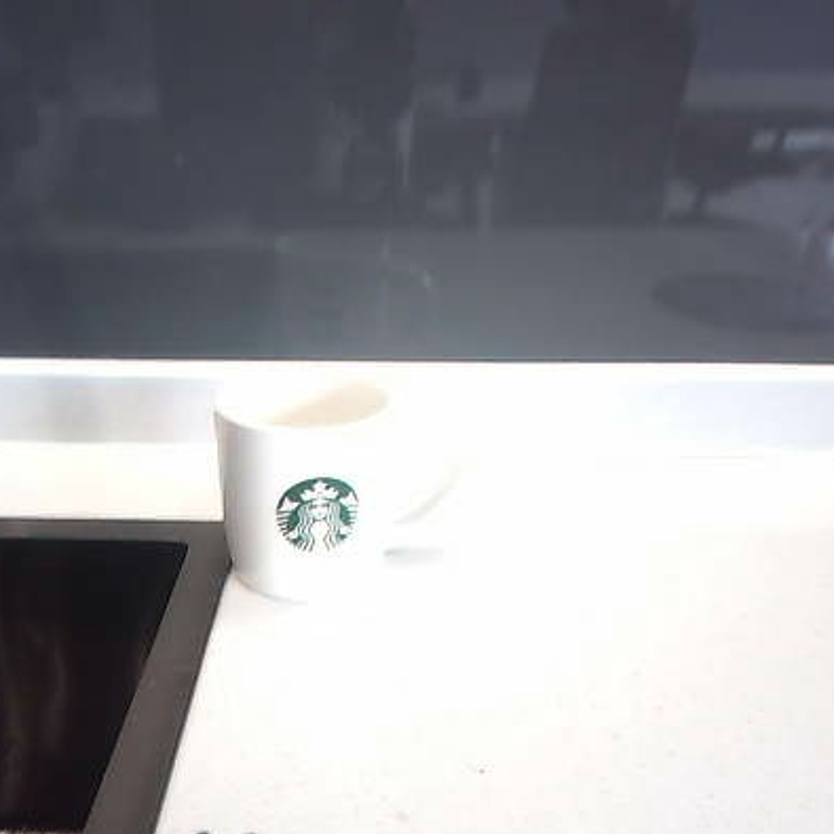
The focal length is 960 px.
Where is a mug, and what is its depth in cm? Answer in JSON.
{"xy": [311, 452], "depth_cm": 42.3}
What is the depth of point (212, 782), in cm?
35.1
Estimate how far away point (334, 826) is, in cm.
33.0
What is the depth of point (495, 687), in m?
0.397
